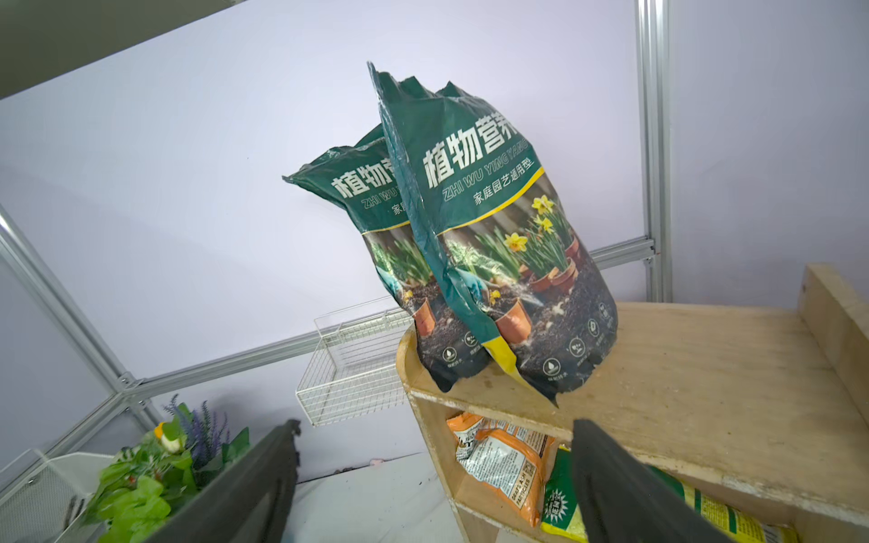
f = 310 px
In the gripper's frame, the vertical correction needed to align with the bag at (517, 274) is 1.9 in down.
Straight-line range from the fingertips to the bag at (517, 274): 8.4 in.
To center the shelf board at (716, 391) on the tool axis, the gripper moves 9.9 in right and 4.9 in down.
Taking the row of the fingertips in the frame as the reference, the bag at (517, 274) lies above it.
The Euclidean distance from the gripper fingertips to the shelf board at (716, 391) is 12.2 in.
